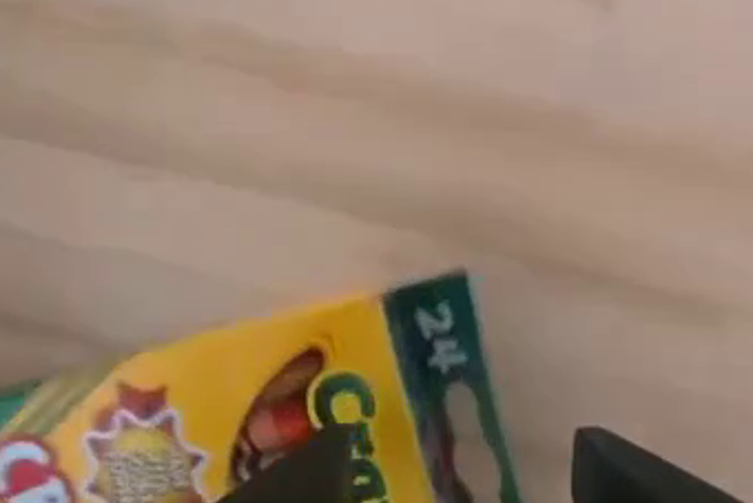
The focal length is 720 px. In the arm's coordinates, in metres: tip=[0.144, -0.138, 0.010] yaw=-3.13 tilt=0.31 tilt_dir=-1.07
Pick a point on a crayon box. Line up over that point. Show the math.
Crayon box: pixel (189, 397)
Going straight down, the gripper lands at: (483, 429)
Offset right in the picture: about -0.045 m
Offset up in the picture: about 0.008 m
Picture right, in the arm's axes = (cos(yaw), sin(yaw)) = (cos(-3.13), sin(-3.13)) = (-1.000, -0.012)
Picture up, in the arm's axes = (-sin(yaw), cos(yaw)) = (0.012, -1.000)
Move = offset right * picture right + offset up * picture up = -0.045 * (-1.000, -0.012) + 0.008 * (0.012, -1.000) = (0.045, -0.007) m
Target = tip + move = (0.144, -0.138) + (0.045, -0.007) = (0.189, -0.145) m
Length of the move = sqrt(0.045^2 + (-0.007)^2) = 0.046 m
Lined up already (within 0.02 m)? 0.046 >= 0.02, so no
